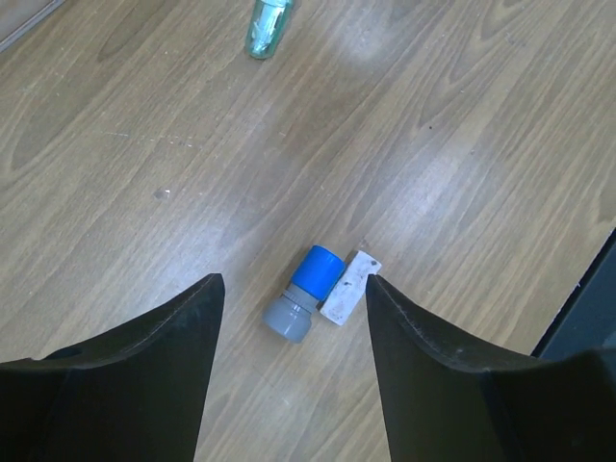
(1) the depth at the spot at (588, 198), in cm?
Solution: 31.0
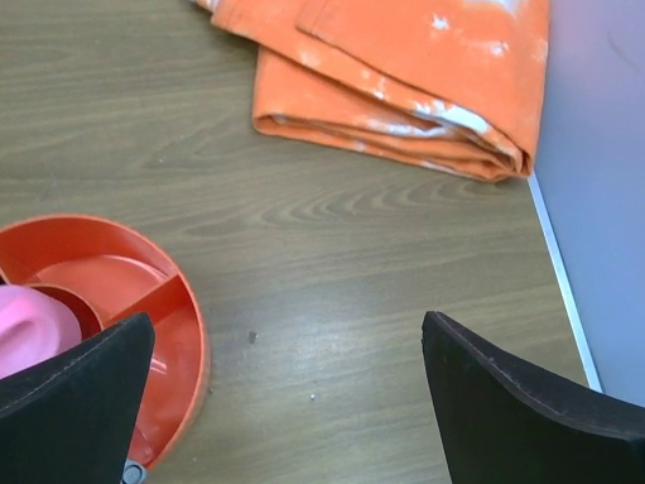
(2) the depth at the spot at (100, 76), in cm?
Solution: 39.4
